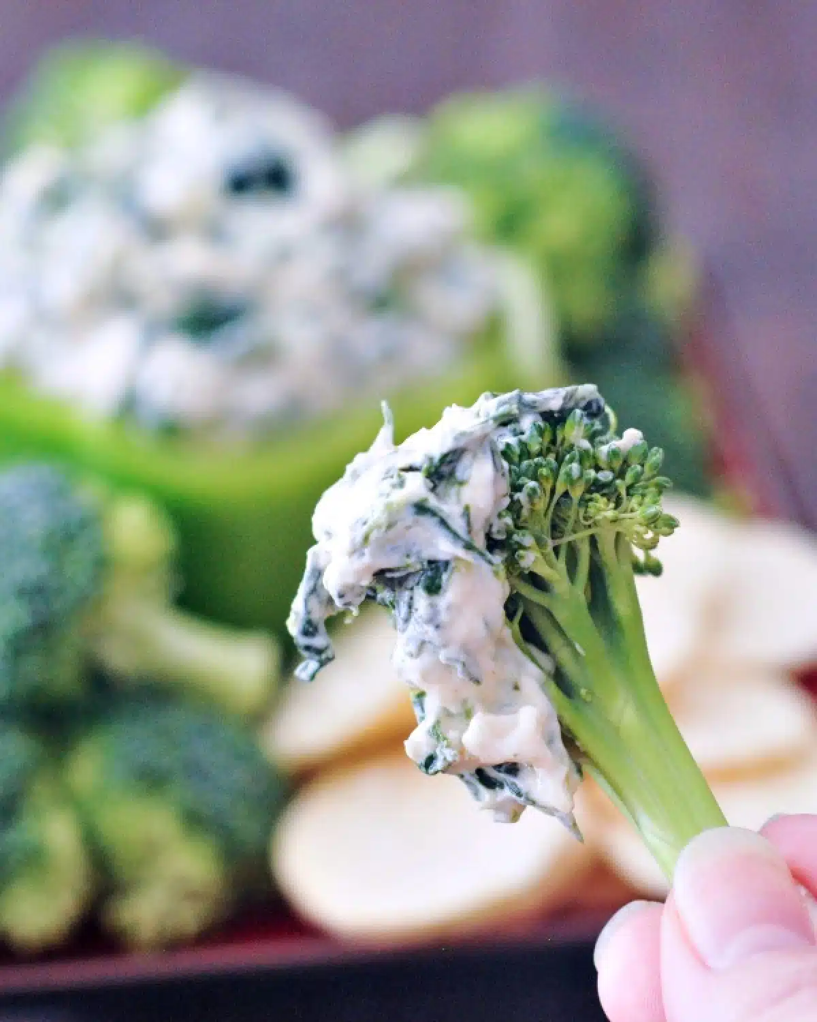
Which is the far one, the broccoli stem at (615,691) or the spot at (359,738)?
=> That would be the spot at (359,738).
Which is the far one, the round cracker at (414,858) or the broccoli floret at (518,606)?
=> That would be the round cracker.
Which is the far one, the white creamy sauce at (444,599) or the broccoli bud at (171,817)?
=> That would be the broccoli bud.
